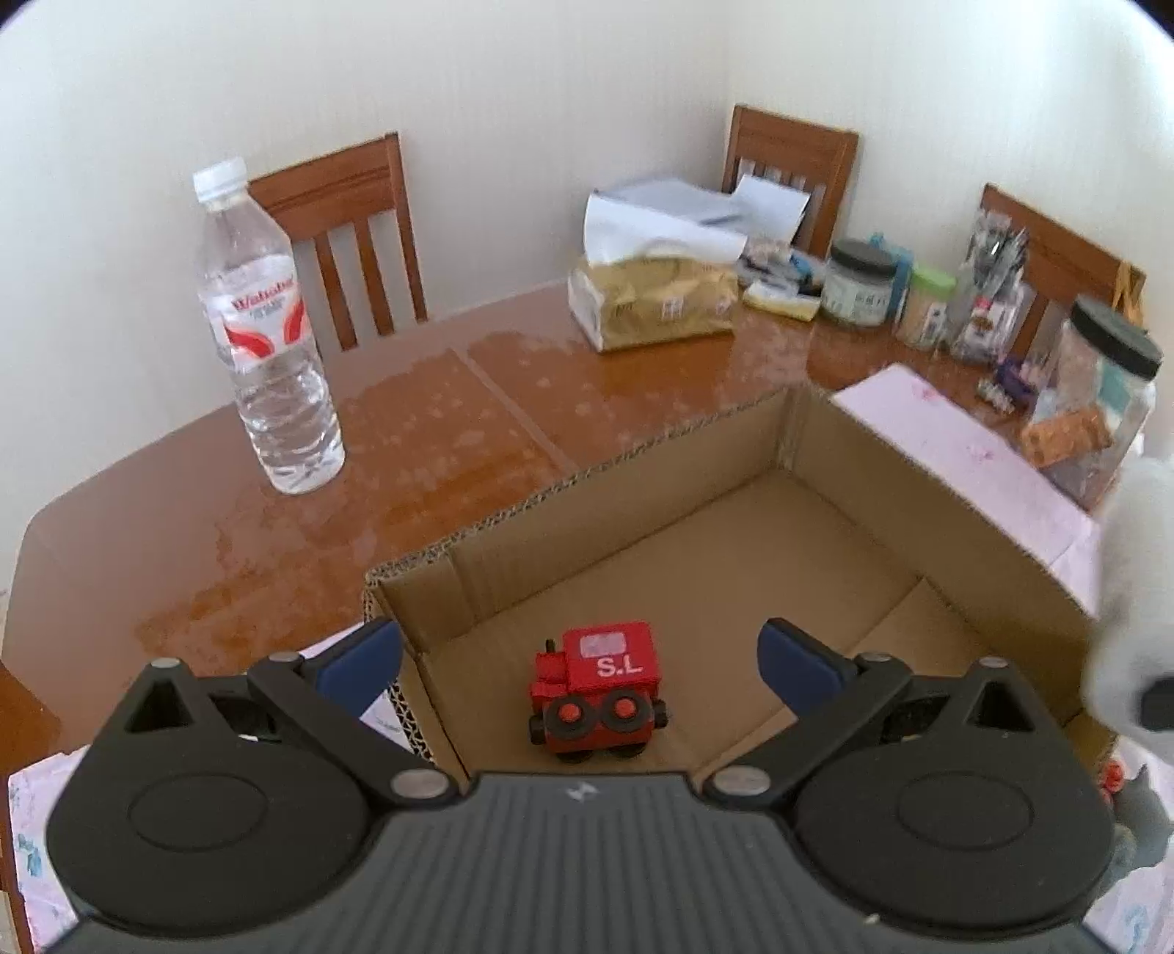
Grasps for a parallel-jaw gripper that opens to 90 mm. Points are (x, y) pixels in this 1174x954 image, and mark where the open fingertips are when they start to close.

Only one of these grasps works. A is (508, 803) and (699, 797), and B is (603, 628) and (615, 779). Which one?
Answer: B

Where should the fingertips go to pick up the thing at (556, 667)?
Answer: [[511, 702], [685, 694]]

